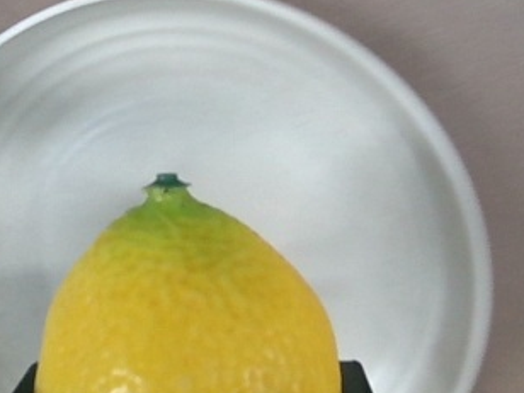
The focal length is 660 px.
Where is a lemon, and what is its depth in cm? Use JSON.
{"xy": [189, 388], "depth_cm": 10.8}
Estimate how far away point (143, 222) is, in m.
0.13
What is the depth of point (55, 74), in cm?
22.4
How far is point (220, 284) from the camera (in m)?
0.12
